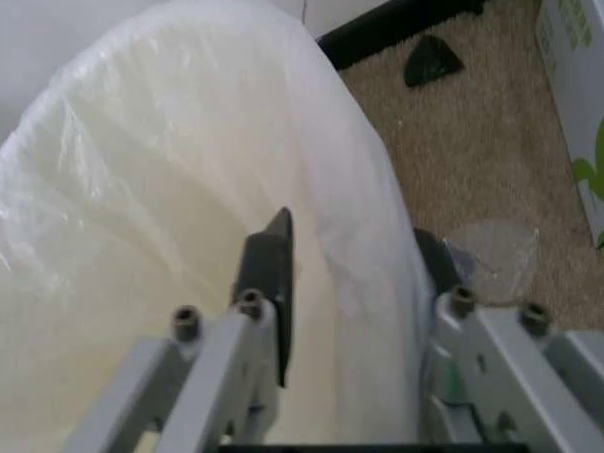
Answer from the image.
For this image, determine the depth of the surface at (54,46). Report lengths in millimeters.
382 millimeters, roughly.
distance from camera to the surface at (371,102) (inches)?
17.0 inches from the camera.
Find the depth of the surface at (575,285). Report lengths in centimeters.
Roughly 29.4 centimeters.
